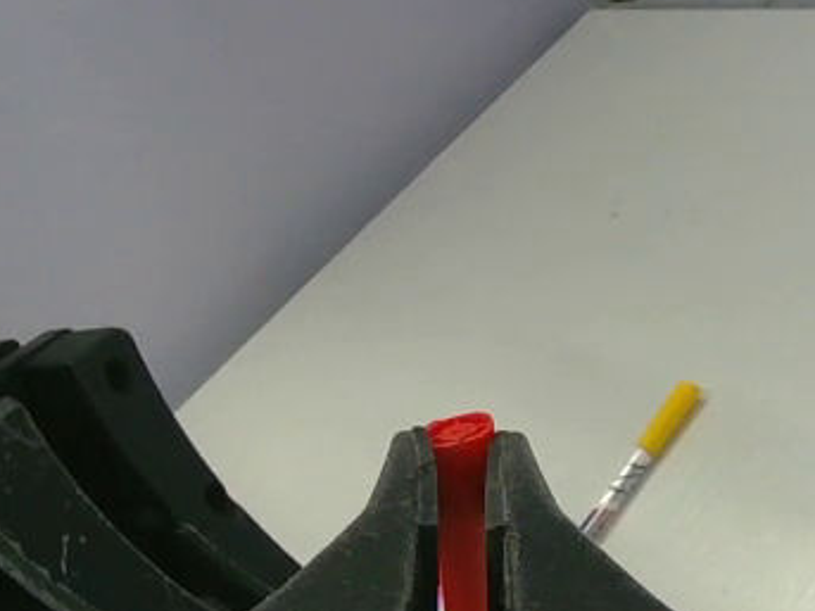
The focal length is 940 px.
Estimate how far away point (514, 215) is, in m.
0.654
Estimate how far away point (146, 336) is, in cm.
71.4
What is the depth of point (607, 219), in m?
0.593
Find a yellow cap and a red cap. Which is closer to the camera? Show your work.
Yellow cap: at (680, 402), depth ≈ 44.7 cm
Red cap: at (464, 436), depth ≈ 14.0 cm
Depths: 14.0 < 44.7
Closer: red cap
